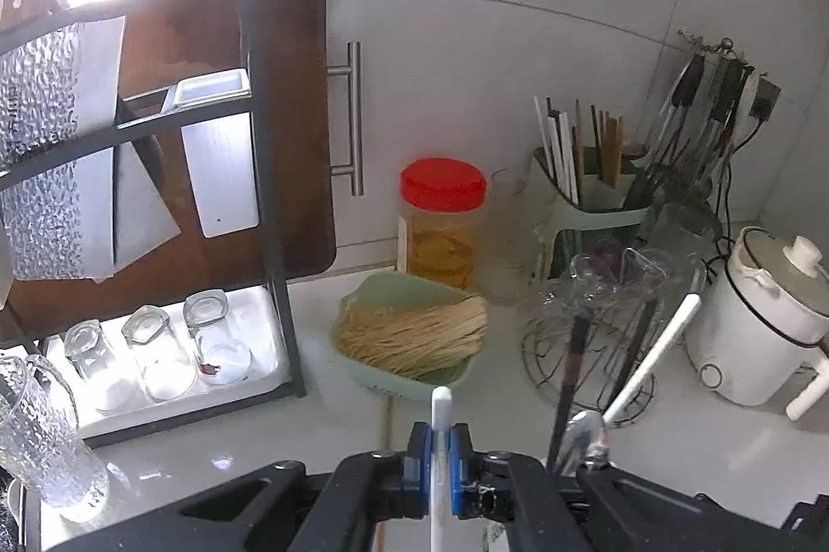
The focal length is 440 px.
is the white handle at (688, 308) closer to the camera than the jar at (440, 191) or farther? choose one please
1: closer
2: farther
1

Do you think the jar is narrow enough for the gripper fingers if they open to 20 centimetres?
1: No
2: Yes
2

Taking the jar as reference, does the white handle lie to the right or left of it in the picture?
1: right
2: left
1

in the picture, is the white handle down or up relative to the jar?
1: down
2: up
1

